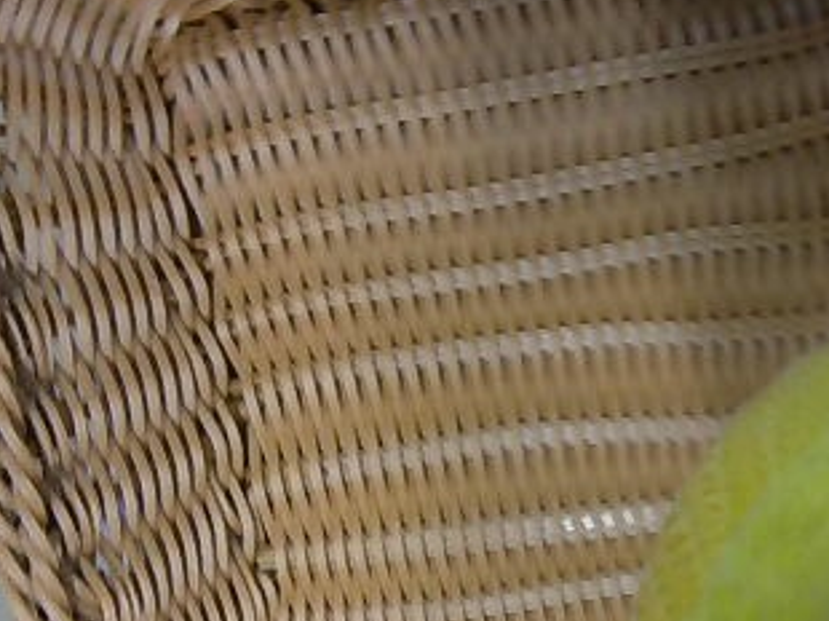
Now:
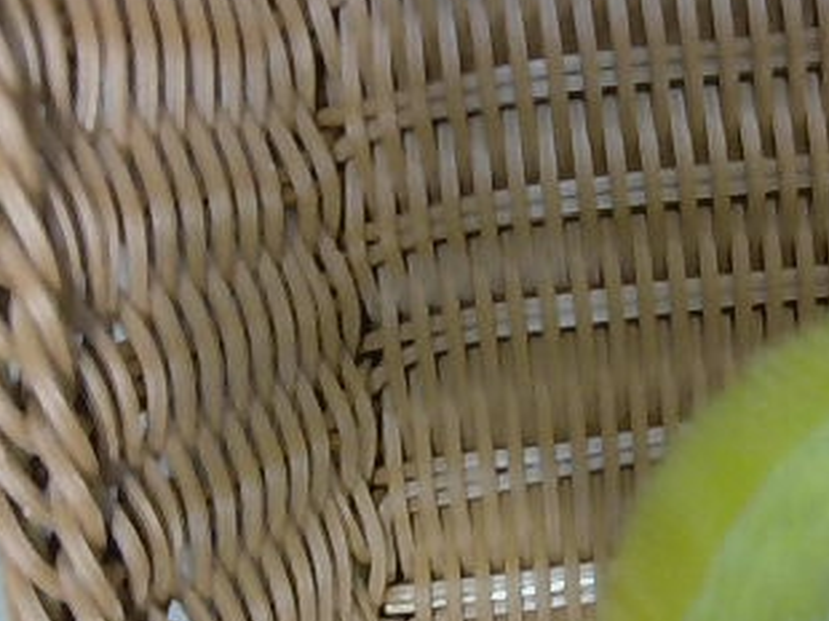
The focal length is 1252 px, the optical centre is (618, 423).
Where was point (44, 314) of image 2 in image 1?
[2, 385]
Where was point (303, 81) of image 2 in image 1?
[179, 223]
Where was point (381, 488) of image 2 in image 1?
[242, 483]
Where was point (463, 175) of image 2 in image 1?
[281, 282]
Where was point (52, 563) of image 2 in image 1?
[9, 528]
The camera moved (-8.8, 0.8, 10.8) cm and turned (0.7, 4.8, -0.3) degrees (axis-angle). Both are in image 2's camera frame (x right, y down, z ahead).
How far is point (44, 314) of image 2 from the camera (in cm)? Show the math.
Same point in image 1: (2, 385)
Lens distortion: small
Corrected for the turn = (2, 385) rotated by (-0.7, -4.8, 0.3) degrees = (-134, 395)
Disparity in x = -134 - 44 = -178 px
Pixels from centre = -134 - 618 = -752 px
Depth = (focal length * move right - pixels from centre * move ahead) / disparity = (1252 * (-8.8) - (-752) * 10.8) / (-178) = (-11017.6 - (-8121.6)) / (-178) = -2896 / (-178) = 16.3 cm
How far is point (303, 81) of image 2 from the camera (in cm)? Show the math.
Same point in image 1: (179, 223)
Lens distortion: small
Corrected for the turn = (179, 223) rotated by (-0.7, -4.8, 0.3) degrees = (59, 230)
Disparity in x = 59 - 303 = -244 px
Pixels from centre = 59 - 618 = -559 px
Depth = (focal length * move right - pixels from centre * move ahead) / disparity = (1252 * (-8.8) - (-559) * 10.8) / (-244) = (-11017.6 - (-6037.2)) / (-244) = -4980.4 / (-244) = 20.4 cm
